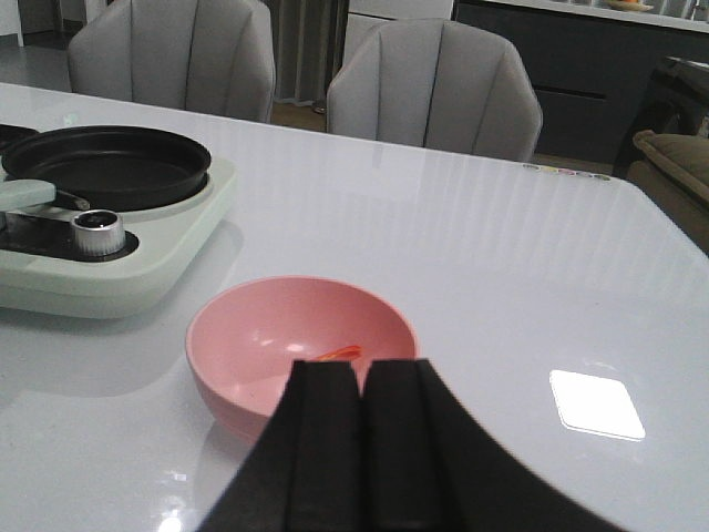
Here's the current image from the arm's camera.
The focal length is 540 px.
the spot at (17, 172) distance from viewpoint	44.3 centimetres
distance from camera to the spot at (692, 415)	38.6 centimetres
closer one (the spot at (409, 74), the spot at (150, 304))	the spot at (150, 304)
